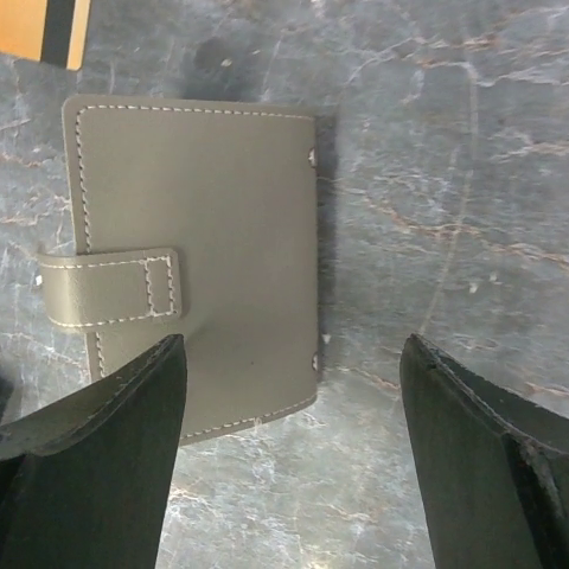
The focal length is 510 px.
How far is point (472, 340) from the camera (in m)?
0.186
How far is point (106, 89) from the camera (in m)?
0.201
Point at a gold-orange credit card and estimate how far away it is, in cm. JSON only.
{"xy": [33, 30], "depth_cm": 20.4}
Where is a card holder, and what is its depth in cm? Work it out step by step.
Position in the image: (191, 266)
Opposite edges: (40, 269), (317, 269)
Apparent size = 317 − 40 = 277 px
True size ≈ 8.9 cm
Depth = focal length × true size / apparent size = 510 × 8.9 / 277 = 16.4 cm
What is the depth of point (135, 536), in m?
0.102
